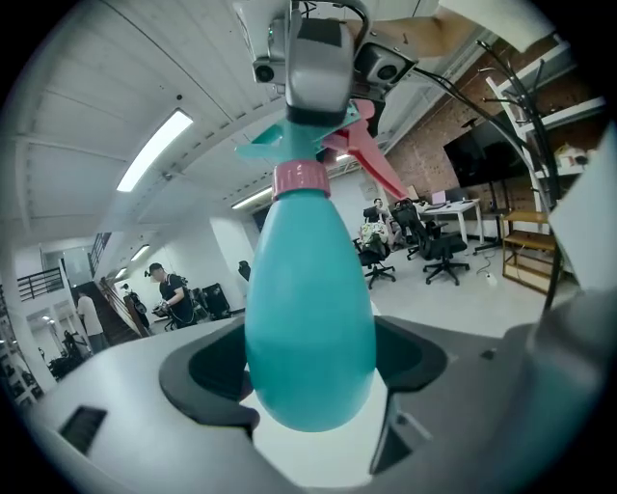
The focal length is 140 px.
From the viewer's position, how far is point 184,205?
9.619 feet

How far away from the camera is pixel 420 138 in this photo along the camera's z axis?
7.869ft

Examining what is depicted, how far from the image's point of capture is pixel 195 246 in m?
3.25

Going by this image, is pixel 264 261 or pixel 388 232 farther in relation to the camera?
pixel 388 232

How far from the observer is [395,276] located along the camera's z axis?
2447 millimetres

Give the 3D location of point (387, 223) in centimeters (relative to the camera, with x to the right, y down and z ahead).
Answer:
(142.3, -42.7, 240.1)

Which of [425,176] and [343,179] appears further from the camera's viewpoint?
[343,179]

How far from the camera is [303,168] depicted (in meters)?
0.07

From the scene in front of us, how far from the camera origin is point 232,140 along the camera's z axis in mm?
1895

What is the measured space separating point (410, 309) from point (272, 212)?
216.9 cm

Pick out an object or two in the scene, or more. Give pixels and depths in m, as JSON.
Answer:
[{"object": "bottle", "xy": [309, 310], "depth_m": 0.056}, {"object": "pink collar", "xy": [301, 179], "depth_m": 0.068}]

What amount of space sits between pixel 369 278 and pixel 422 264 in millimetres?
1070

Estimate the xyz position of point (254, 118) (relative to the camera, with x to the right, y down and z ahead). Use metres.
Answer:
(-0.773, -1.862, 1.615)

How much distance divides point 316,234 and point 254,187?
14.418ft

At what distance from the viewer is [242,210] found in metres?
4.94

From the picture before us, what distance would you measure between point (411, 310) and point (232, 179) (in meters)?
4.26

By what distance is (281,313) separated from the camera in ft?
0.19

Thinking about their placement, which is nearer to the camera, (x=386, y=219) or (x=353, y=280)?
(x=353, y=280)
